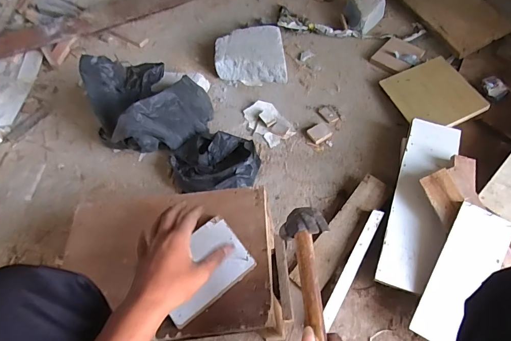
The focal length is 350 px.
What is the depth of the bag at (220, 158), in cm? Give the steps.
Edge pixels: (171, 165), (259, 156)
True span: about 21.6 cm
Apparent span = sqrt((259 - 171)^2 + (165 - 156)^2) = 88 px
Depth = focal length * true span / apparent span = 350 * 21.6 / 88 = 85.9 cm
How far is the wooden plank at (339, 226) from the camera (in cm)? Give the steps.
Edge pixels: (379, 180), (299, 286)
True span: about 28.7 cm
Apparent span = sqrt((379 - 299)^2 + (286 - 180)^2) = 133 px
Depth = focal length * true span / apparent span = 350 * 28.7 / 133 = 75.5 cm
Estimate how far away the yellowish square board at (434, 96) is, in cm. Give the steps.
Edge pixels: (379, 82), (489, 106)
True span: about 30.5 cm
Apparent span = sqrt((489 - 379)^2 + (106 - 82)^2) = 113 px
Depth = focal length * true span / apparent span = 350 * 30.5 / 113 = 94.5 cm
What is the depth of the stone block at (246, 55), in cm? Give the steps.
Edge pixels: (214, 56), (285, 56)
True span: about 21.1 cm
Apparent span = 285 - 214 = 71 px
Depth = focal length * true span / apparent span = 350 * 21.1 / 71 = 104.0 cm
